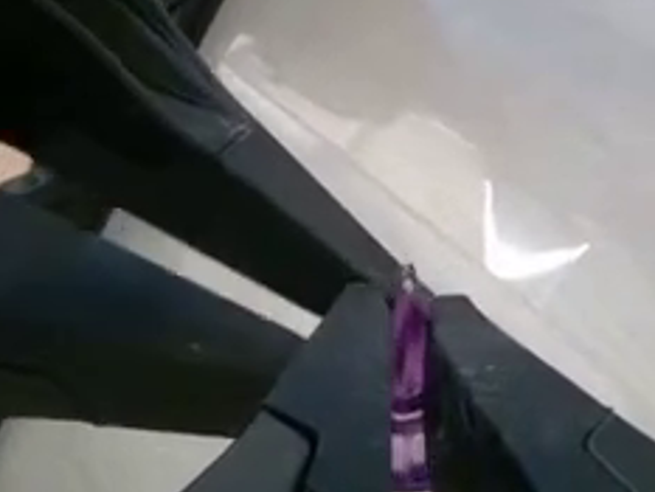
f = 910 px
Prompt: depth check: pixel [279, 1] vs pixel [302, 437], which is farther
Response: pixel [279, 1]

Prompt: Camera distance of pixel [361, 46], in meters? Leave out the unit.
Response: 0.369

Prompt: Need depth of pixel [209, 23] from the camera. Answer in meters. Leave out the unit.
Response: 0.451

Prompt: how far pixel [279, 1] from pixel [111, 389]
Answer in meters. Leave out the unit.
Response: 0.326

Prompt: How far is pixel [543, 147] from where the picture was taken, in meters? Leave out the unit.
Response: 0.297

